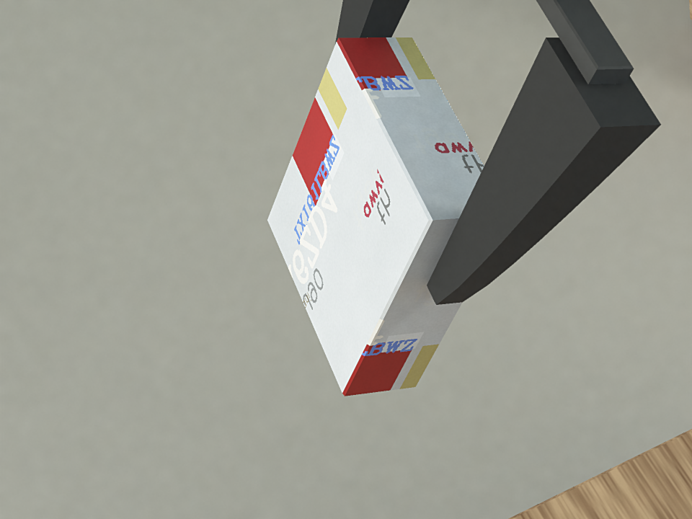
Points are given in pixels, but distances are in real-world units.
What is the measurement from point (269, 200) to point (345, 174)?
1169 mm

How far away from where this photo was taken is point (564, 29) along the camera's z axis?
0.37 meters

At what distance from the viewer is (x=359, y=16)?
468 mm

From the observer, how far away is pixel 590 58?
1.195ft

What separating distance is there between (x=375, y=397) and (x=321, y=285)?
0.96 m

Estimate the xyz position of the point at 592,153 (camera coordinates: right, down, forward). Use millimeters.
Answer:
(61, -26, 369)

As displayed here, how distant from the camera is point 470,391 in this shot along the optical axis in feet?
4.67

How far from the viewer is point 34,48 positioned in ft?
6.16

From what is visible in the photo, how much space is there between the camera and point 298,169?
0.50m

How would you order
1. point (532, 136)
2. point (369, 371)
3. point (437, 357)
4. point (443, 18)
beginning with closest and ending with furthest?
1. point (532, 136)
2. point (369, 371)
3. point (437, 357)
4. point (443, 18)

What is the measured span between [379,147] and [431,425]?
98.3 cm

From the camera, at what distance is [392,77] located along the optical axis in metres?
0.46

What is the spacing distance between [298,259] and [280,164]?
1.17m

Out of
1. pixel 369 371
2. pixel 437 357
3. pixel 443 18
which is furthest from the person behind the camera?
pixel 443 18

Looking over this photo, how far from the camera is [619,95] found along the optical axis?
0.37m

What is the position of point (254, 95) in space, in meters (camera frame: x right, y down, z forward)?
(-0.107, -0.191, 1.739)

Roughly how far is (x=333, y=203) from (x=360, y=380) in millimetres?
57

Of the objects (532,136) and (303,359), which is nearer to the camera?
(532,136)

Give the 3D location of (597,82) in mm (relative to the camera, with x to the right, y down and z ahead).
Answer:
(62, -43, 366)

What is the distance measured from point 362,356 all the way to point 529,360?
980mm

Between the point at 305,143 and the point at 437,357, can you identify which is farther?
the point at 437,357

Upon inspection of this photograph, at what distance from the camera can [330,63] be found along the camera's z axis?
0.47m
